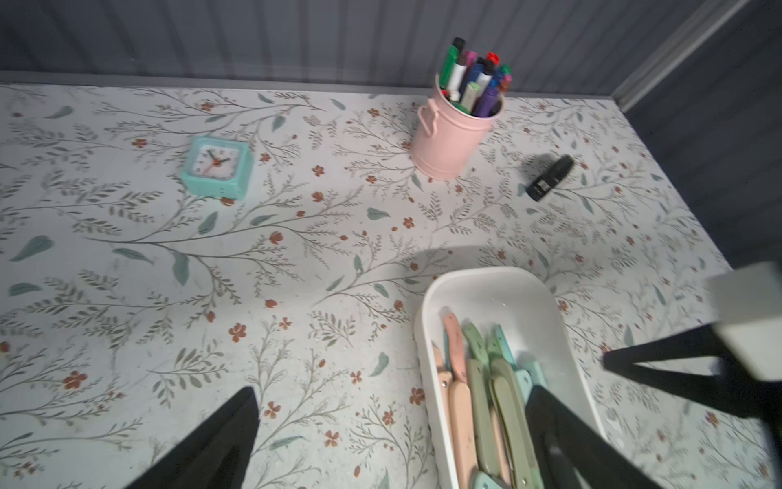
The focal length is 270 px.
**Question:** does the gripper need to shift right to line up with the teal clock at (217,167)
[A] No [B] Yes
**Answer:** A

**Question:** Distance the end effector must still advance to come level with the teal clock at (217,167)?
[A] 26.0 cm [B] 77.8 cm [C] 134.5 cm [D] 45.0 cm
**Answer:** A

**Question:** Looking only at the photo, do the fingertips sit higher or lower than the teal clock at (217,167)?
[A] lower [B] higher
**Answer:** A

